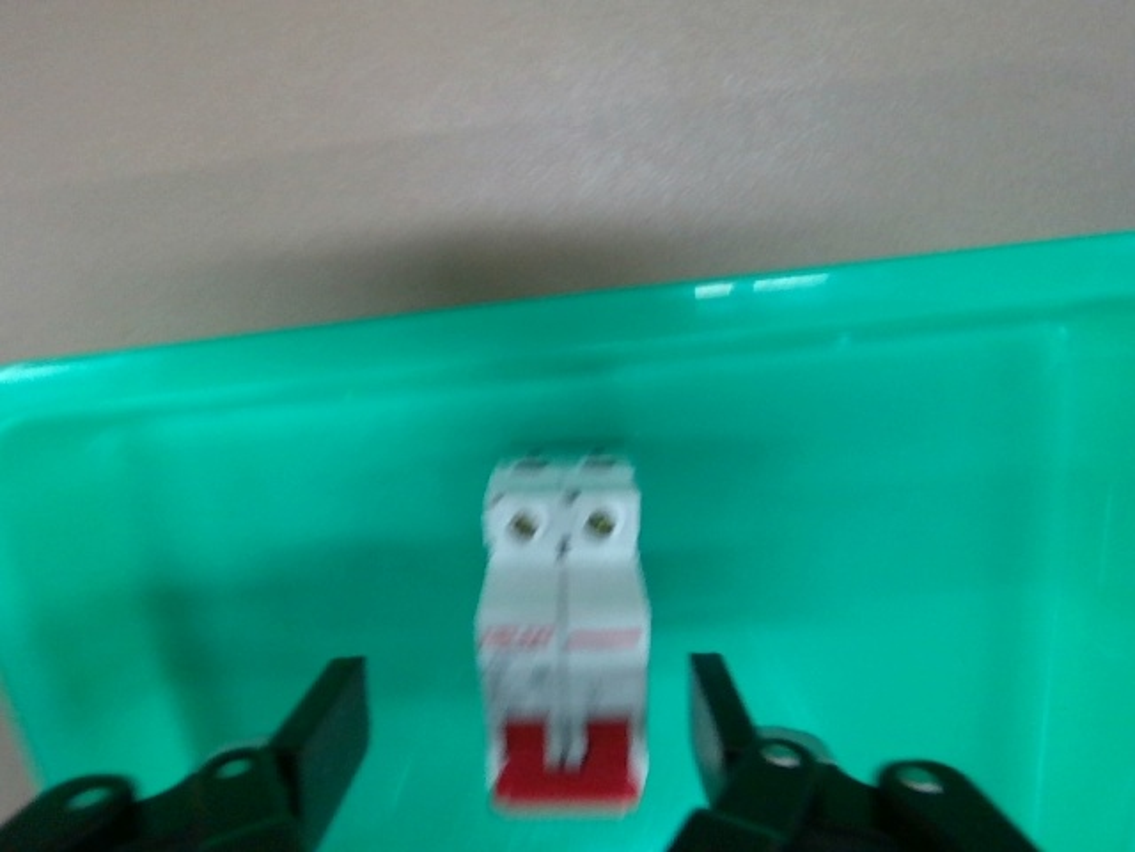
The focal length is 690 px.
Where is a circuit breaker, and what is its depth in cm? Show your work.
Pixel: (563, 622)
Opposite edges: (476, 633), (649, 633)
Size in the image = 649 − 476 = 173 px
Real size ≈ 3.6 cm
Distance from the camera = focal length × real size / size in the image = 690 × 3.6 / 173 = 14.4 cm
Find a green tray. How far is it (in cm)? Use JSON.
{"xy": [887, 462], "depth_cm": 19.8}
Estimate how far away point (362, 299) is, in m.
0.19
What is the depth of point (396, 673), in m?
0.22
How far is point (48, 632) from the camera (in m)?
0.19
